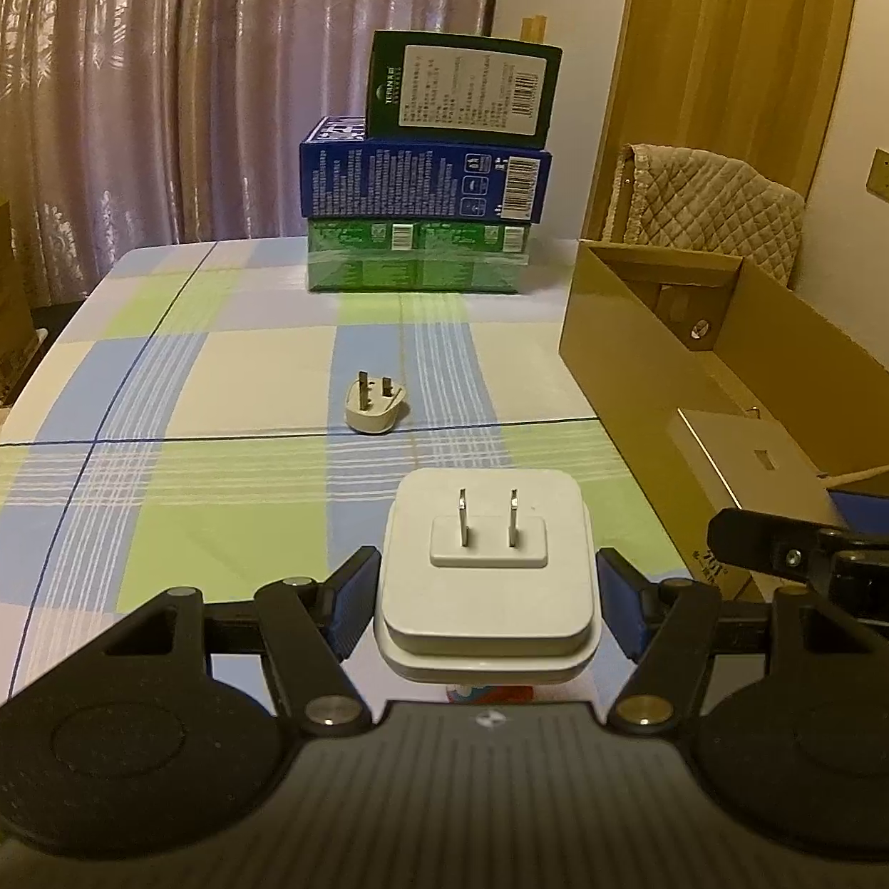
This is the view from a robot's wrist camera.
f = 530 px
**Question:** the white square power adapter how wide
Report lengths in centimeters.
**Answer:** 5.5 centimetres

**Question:** How far off is the white square power adapter from whoever took this picture? Report lengths in centimeters.
**Answer:** 12.8 centimetres

**Question:** How much is the width of the small beige three-pin plug? Report lengths in centimeters.
**Answer:** 4.8 centimetres

**Question:** The checked tablecloth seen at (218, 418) — depth? Report lengths in centimeters.
**Answer:** 41.9 centimetres

